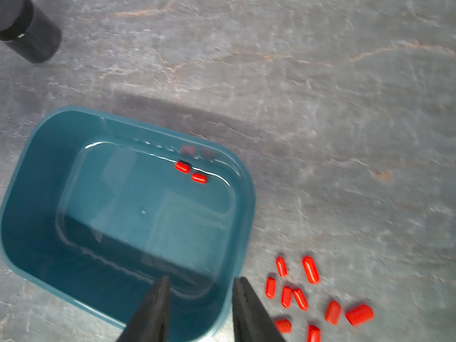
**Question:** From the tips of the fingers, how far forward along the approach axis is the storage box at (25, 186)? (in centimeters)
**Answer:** roughly 13.0 centimeters

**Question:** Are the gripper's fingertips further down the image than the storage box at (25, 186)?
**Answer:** yes

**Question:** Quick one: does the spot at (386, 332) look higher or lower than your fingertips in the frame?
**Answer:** lower

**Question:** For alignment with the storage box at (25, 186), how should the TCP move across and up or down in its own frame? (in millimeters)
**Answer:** 190 millimeters to the left, 23 millimeters down

